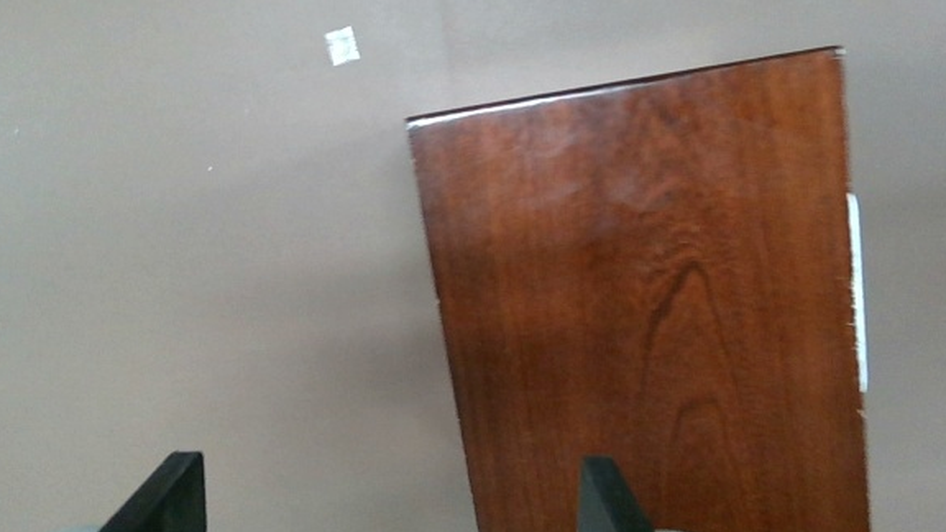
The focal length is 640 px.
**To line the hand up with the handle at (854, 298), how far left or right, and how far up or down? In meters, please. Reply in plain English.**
Move 0.27 m to the right and 0.00 m up.

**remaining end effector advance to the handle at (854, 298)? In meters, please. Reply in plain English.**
About 0.23 m.

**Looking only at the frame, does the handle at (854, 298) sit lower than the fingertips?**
No.

